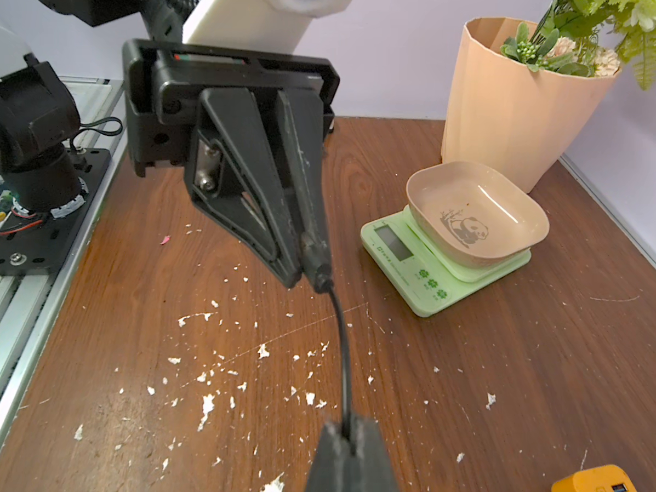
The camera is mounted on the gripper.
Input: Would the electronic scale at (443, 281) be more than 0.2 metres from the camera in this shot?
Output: Yes.
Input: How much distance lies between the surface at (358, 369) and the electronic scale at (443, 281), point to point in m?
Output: 0.133 metres.
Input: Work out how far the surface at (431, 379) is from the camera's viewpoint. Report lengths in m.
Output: 0.350 metres.
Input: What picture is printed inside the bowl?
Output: A panda with bamboo
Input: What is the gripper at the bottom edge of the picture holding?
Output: It is holding a thin black cable.
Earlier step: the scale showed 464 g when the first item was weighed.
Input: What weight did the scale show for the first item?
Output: The scale showed 464 g for the first item.
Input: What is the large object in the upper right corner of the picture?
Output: It is a peach-coloured pot with flowers and green leaves in it.
